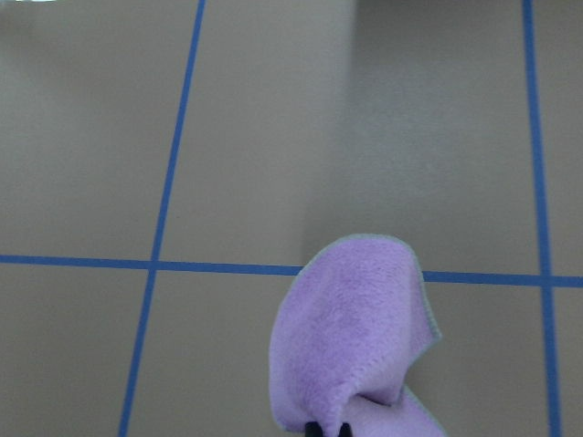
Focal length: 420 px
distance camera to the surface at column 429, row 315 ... 39 centimetres.
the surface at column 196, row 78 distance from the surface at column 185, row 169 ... 12 centimetres.
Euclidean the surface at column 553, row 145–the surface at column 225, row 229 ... 35 centimetres.
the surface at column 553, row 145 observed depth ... 42 centimetres.
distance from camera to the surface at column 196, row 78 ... 54 centimetres.
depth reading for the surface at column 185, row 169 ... 51 centimetres.
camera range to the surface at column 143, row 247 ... 49 centimetres.
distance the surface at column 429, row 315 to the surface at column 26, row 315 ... 45 centimetres.
